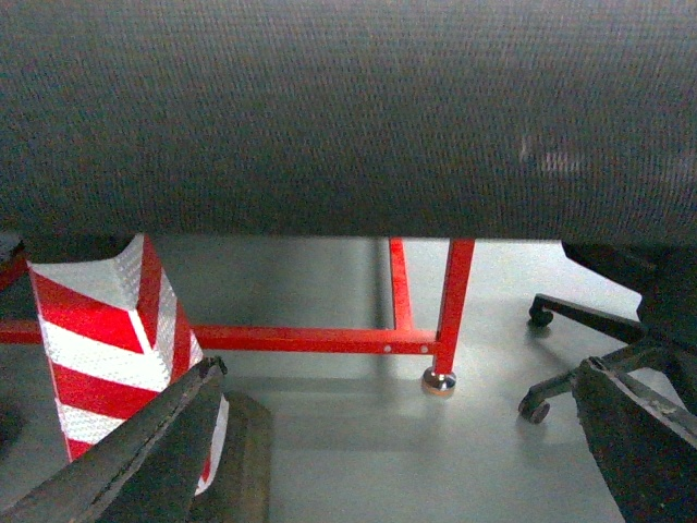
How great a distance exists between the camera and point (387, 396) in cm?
103.9

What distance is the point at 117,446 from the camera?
0.07m

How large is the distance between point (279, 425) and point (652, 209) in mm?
941

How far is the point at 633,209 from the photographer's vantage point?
12.5cm

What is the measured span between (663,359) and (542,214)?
998 mm

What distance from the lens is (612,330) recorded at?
107.5 centimetres

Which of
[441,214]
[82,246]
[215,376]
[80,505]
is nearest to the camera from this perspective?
[80,505]

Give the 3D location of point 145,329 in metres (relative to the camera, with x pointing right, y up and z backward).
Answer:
(-0.274, -0.078, -0.572)

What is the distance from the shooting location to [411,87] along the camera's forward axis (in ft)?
0.36

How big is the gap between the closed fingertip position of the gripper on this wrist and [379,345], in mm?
892

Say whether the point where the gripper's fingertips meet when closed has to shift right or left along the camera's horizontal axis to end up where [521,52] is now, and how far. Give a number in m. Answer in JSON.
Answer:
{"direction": "right", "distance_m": 0.032}

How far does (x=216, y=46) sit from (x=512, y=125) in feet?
0.25

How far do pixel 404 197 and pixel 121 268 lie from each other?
1.676 ft

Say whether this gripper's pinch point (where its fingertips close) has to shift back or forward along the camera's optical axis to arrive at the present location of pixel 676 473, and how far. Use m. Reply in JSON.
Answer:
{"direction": "back", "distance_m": 0.030}

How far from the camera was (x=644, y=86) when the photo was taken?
0.359ft

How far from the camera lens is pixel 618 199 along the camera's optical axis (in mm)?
123

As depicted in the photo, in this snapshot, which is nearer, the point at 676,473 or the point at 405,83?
the point at 676,473

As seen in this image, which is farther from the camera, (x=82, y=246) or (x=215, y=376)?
(x=82, y=246)

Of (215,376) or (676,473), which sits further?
(215,376)

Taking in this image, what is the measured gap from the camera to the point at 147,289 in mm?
592

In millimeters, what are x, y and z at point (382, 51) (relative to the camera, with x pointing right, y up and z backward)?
(7, 53, -106)

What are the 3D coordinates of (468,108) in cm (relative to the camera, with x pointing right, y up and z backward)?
(2.9, 4.1, -11.1)

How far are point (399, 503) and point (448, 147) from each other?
82.3 cm

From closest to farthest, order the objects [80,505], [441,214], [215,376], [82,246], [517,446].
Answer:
[80,505] → [215,376] → [441,214] → [82,246] → [517,446]

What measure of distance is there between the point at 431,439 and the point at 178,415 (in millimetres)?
925

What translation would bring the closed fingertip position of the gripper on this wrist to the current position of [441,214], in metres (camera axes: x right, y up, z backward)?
(0.016, 0.039, -0.024)

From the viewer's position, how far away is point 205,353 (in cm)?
113.5
